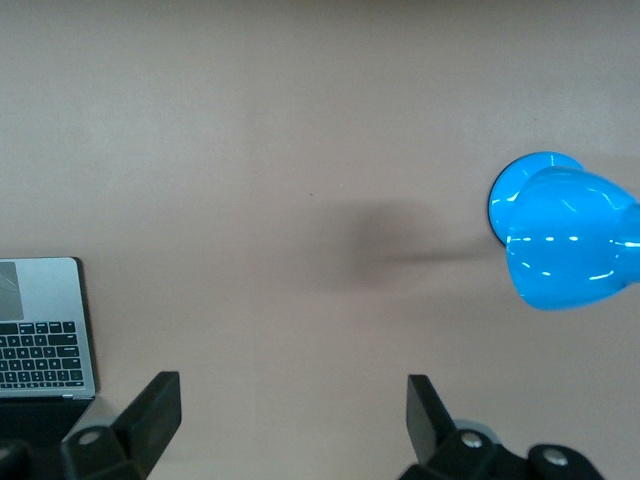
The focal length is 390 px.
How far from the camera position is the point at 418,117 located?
508 mm

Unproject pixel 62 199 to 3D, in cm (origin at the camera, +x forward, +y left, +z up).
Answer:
(52.4, 35.6, 5.8)

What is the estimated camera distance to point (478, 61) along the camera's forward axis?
1.628 ft

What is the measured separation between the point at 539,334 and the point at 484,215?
19.6cm

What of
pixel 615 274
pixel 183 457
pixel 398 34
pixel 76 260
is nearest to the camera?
pixel 615 274

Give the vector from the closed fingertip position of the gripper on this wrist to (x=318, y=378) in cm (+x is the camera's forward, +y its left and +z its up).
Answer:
(40.4, -0.5, -14.1)

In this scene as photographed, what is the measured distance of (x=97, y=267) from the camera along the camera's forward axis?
1.769 feet

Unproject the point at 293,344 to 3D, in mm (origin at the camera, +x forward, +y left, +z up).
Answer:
(559, 42, -149)

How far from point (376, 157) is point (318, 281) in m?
0.19

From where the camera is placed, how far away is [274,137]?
1.679ft

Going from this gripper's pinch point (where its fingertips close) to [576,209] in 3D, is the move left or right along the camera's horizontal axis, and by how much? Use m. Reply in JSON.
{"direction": "right", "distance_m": 0.198}

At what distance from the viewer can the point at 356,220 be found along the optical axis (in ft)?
1.74

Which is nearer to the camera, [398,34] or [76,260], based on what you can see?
[398,34]

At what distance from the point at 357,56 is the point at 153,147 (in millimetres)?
293

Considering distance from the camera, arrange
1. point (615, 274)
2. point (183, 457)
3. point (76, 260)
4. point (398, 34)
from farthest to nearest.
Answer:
point (183, 457) > point (76, 260) > point (398, 34) > point (615, 274)

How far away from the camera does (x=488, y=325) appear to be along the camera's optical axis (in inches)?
21.86

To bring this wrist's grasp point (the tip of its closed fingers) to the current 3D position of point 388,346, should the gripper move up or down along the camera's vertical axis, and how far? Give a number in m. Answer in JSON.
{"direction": "down", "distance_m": 0.092}

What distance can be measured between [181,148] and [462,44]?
39.0 cm

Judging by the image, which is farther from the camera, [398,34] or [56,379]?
[56,379]

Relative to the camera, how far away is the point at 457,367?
56.5cm

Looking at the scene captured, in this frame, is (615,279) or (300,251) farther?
(300,251)

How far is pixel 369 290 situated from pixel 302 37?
13.65 inches

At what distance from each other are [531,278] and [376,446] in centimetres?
40.7

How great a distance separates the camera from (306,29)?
0.49 meters

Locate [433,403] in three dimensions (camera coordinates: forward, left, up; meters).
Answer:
(0.123, -0.036, -0.052)

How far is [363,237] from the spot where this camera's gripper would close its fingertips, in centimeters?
38.2

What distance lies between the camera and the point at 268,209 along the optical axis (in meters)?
0.53
